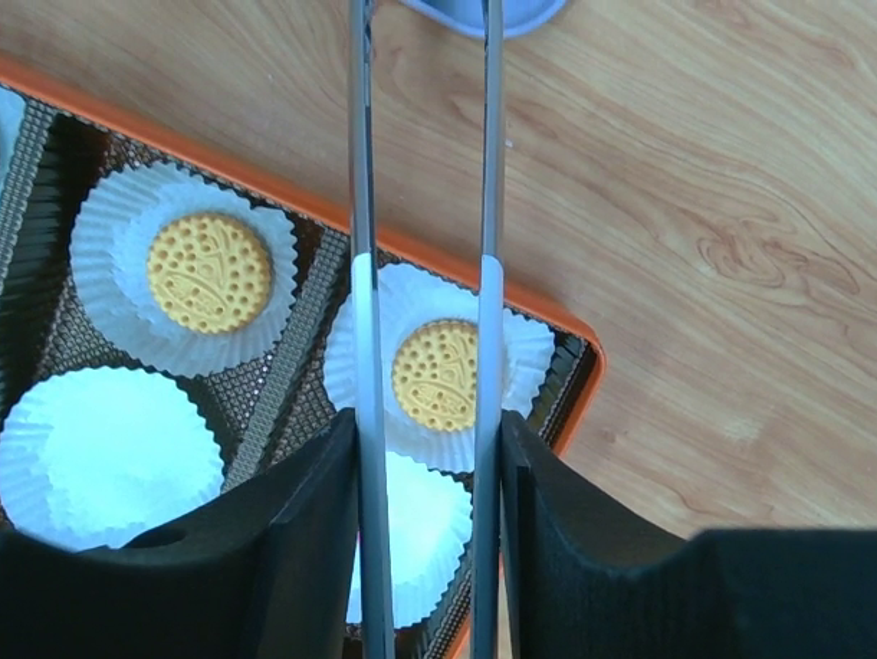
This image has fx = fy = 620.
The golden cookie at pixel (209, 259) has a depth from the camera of 24.5 centimeters.
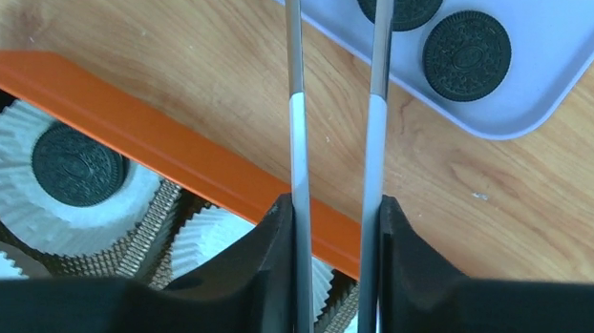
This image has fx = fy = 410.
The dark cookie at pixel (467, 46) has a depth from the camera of 20.9 centimeters.
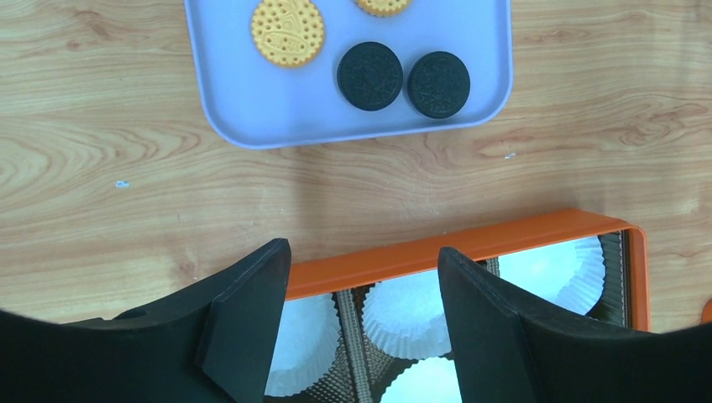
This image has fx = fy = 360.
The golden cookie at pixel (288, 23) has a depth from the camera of 24.0 centimeters.
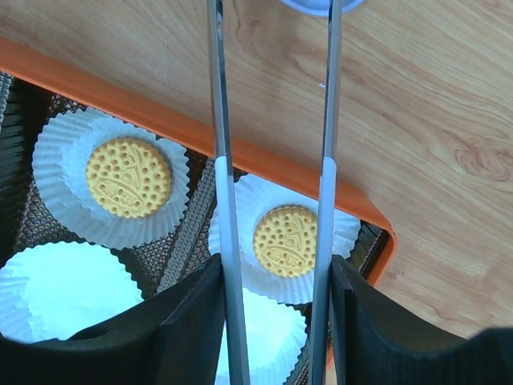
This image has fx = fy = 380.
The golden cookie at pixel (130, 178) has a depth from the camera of 22.5 centimeters.
